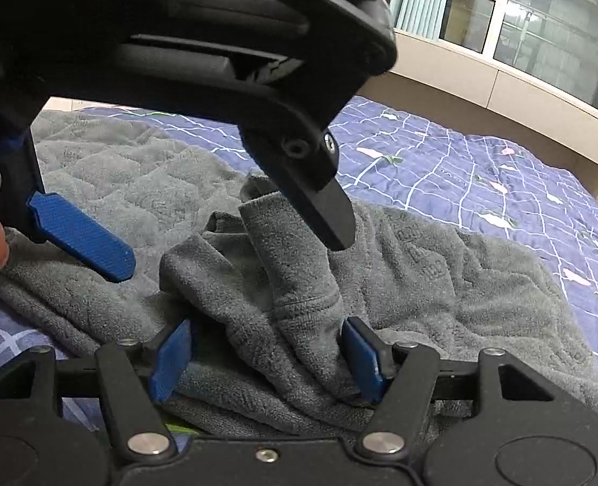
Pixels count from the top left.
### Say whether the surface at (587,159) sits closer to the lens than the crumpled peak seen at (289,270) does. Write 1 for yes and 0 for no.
0

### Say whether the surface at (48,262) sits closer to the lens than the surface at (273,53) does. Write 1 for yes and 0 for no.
0

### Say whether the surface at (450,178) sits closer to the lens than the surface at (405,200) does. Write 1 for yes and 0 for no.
0

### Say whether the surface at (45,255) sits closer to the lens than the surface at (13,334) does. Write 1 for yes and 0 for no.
0

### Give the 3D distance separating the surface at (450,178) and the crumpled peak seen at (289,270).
55.7 cm

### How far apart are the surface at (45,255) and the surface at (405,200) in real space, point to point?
37.8 cm

